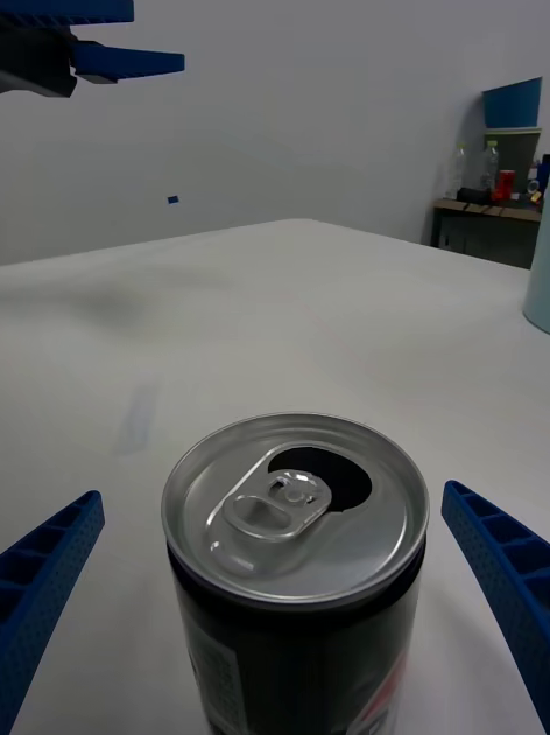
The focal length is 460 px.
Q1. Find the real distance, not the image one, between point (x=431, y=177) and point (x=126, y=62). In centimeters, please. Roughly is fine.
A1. 160

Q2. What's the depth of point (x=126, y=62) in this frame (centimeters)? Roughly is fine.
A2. 39

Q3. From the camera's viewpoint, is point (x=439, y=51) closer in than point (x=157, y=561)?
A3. nope

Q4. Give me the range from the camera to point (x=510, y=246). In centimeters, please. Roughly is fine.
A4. 177

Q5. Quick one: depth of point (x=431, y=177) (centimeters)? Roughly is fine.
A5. 174

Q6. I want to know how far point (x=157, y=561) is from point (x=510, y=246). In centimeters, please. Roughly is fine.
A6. 193

